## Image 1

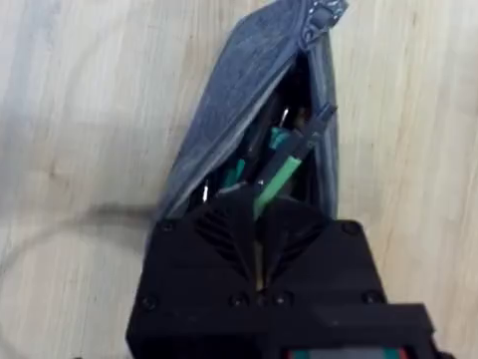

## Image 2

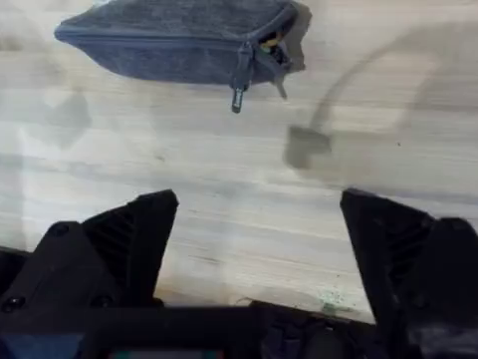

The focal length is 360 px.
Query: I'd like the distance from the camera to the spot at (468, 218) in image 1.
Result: about 329 mm
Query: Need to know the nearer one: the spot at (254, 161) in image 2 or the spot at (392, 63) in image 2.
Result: the spot at (392, 63) in image 2
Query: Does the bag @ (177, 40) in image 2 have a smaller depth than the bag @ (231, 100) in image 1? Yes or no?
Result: no
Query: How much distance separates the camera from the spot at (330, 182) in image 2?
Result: about 384 mm
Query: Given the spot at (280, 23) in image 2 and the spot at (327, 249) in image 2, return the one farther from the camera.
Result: the spot at (327, 249) in image 2
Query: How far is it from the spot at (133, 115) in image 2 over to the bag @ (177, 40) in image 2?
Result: about 156 mm
